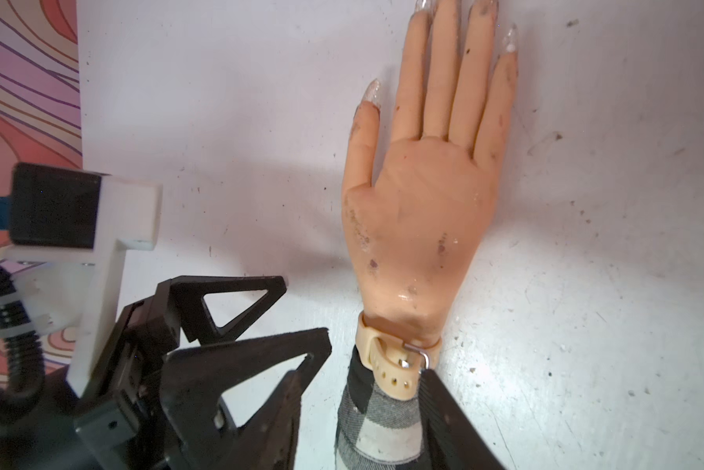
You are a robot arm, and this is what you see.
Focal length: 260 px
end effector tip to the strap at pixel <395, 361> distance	55 millimetres
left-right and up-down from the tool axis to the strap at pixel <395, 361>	right by 16 millimetres and down by 35 millimetres
